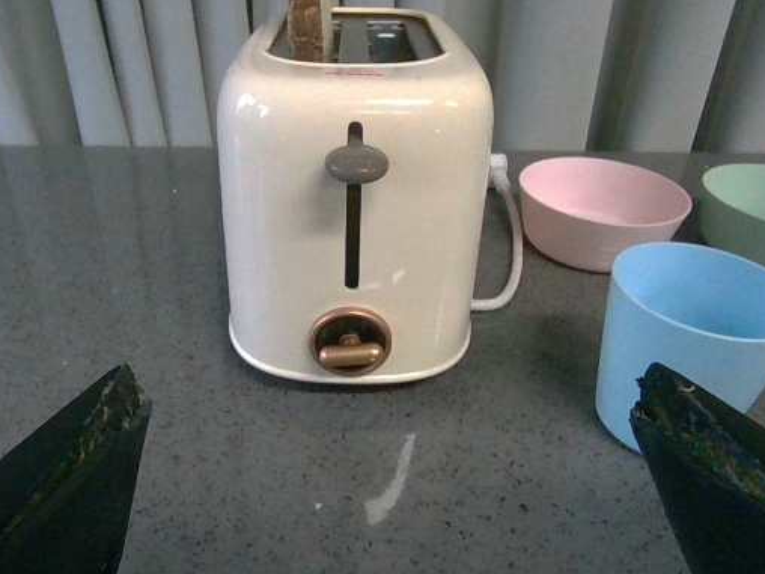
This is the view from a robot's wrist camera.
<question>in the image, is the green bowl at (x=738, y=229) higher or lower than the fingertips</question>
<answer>Higher</answer>
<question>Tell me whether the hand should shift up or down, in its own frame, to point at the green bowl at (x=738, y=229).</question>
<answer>Down</answer>
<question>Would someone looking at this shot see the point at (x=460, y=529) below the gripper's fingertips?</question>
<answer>Yes</answer>
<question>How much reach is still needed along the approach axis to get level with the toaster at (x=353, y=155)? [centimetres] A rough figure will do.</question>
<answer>14cm</answer>
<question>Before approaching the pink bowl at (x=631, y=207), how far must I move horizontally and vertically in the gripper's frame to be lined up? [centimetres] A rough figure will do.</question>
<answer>23cm right / 14cm down</answer>
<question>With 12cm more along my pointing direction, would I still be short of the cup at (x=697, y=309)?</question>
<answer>Yes</answer>
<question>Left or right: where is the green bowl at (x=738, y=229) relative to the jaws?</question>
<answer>Right</answer>
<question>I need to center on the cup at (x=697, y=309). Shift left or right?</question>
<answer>Right</answer>
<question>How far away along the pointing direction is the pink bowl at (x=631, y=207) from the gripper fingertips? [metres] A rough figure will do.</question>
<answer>0.34m</answer>
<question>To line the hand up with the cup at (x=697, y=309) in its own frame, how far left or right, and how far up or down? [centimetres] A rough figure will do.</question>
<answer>18cm right / 10cm down</answer>
